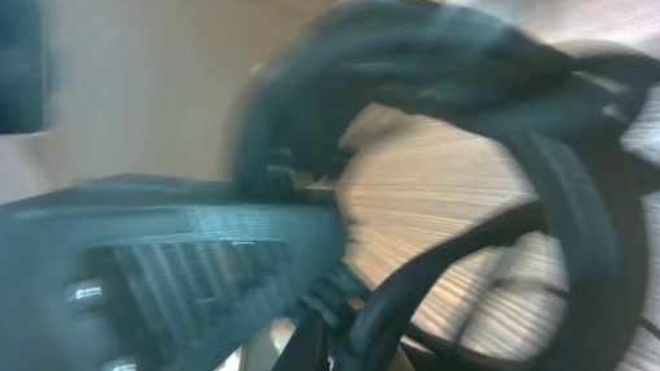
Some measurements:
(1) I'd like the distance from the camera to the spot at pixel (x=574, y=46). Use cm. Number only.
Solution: 25.3
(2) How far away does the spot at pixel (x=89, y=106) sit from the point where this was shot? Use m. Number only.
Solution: 0.792
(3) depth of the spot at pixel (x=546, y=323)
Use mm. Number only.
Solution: 242
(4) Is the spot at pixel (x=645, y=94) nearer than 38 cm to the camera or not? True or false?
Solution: True.
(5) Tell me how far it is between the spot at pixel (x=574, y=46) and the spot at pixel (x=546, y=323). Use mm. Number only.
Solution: 170
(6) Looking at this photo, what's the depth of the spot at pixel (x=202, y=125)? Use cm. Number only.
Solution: 83.9
